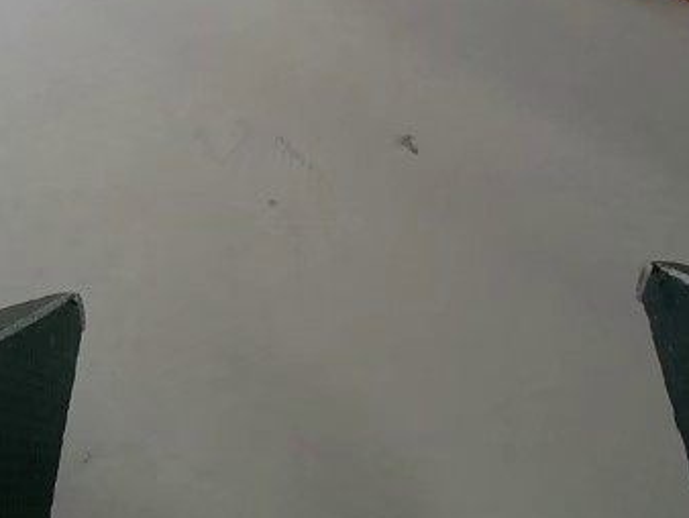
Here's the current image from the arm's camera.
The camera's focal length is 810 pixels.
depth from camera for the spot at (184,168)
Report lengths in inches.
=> 8.2 inches
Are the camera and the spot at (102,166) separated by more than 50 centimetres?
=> no
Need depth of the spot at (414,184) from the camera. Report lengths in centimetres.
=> 22.5 centimetres
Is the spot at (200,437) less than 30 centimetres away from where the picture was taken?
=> yes
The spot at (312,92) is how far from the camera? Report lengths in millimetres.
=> 242 millimetres
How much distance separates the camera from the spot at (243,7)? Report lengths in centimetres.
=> 26.4 centimetres
